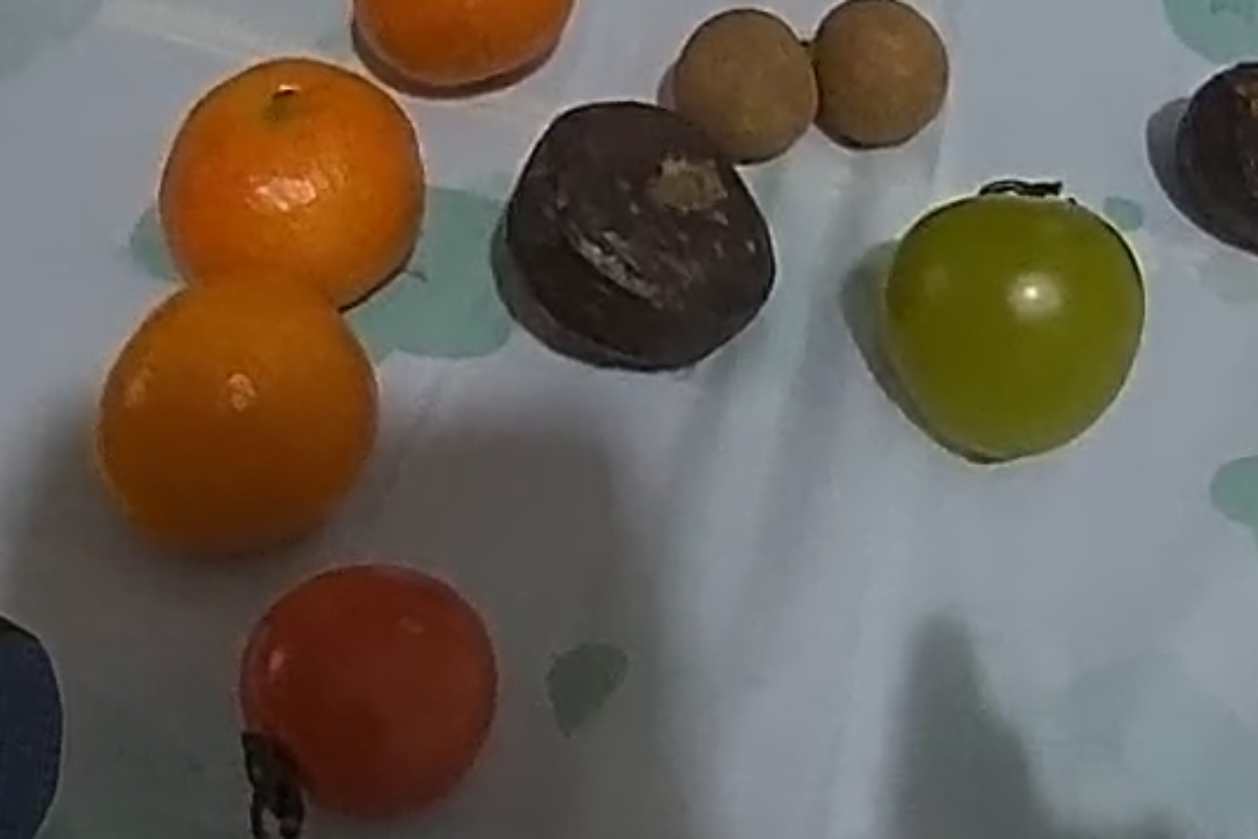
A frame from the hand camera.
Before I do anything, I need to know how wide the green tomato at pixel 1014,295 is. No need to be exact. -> about 4 cm
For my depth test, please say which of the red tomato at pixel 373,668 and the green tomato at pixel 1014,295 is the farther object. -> the green tomato
